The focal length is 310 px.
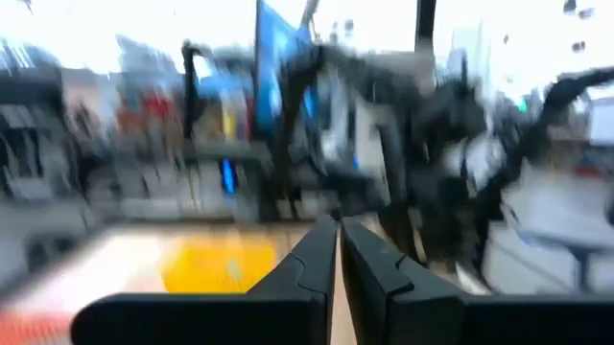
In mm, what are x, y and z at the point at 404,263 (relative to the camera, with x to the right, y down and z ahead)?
(22, 20, 72)

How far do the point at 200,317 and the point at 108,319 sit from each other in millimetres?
11

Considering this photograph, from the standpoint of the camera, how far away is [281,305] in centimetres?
3.5

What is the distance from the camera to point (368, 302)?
0.073 m

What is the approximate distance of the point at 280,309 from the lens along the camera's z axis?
1.38 inches

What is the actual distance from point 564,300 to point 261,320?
0.035 m

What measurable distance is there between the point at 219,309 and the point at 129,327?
0.011m

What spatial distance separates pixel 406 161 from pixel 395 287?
34.1 centimetres

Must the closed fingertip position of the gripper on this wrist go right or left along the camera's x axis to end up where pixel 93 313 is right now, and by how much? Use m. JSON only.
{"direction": "left", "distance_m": 0.035}

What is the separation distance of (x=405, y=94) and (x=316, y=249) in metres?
0.339

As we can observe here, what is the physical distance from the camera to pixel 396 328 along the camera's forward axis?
0.185 feet

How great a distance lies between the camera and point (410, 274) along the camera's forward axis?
6.6 centimetres

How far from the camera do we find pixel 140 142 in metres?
3.049

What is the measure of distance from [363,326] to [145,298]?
59 mm

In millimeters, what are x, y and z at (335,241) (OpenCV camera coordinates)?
(7, 18, 86)

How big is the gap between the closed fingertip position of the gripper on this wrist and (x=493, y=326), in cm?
7.5

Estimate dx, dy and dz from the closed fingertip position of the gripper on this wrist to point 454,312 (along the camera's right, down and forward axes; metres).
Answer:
(0.008, -0.002, -0.072)

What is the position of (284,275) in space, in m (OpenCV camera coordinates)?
(-0.005, 0.021, 0.066)

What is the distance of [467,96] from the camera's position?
340mm

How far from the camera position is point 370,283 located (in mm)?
71

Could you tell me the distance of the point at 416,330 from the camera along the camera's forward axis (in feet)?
0.158
